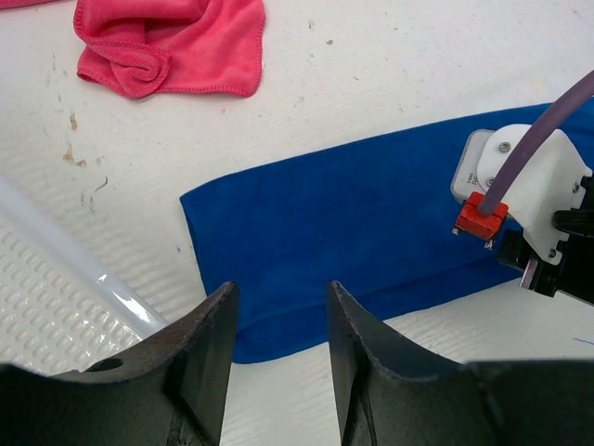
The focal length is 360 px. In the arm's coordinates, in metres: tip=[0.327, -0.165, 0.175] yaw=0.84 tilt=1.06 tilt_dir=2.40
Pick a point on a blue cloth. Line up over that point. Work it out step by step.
Blue cloth: pixel (359, 214)
Where the gripper would land: (284, 296)
Error right in the picture ≈ 0.065 m
Error up in the picture ≈ 0.072 m
Picture right, in the arm's axes = (cos(yaw), sin(yaw)) = (cos(0.84), sin(0.84)) = (0.667, 0.745)
Picture up, in the arm's axes = (-sin(yaw), cos(yaw)) = (-0.745, 0.667)
Move = error right * picture right + error up * picture up = 0.065 * (0.667, 0.745) + 0.072 * (-0.745, 0.667) = (-0.010, 0.096) m
New position = tip + move = (0.327, -0.165) + (-0.010, 0.096) = (0.317, -0.069) m
Length of the move = sqrt((-0.010)^2 + 0.096^2) = 0.097 m
Lined up before moving (within 0.02 m)? 0.097 >= 0.02, so no
